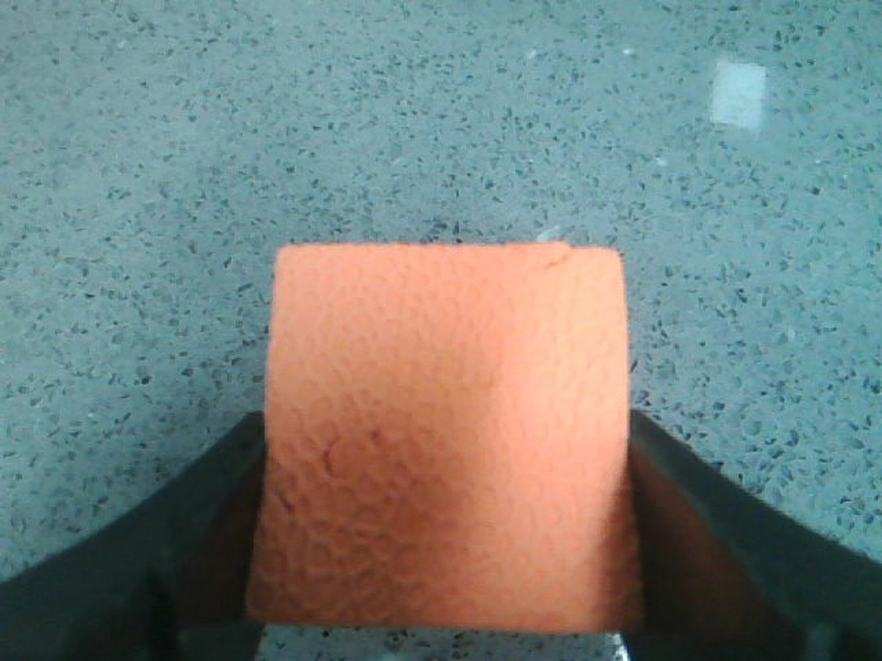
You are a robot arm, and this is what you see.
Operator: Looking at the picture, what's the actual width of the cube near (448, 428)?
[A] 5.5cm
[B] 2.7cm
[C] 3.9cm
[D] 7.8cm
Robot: [A]
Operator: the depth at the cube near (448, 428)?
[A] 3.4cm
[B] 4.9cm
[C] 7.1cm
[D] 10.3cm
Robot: [D]
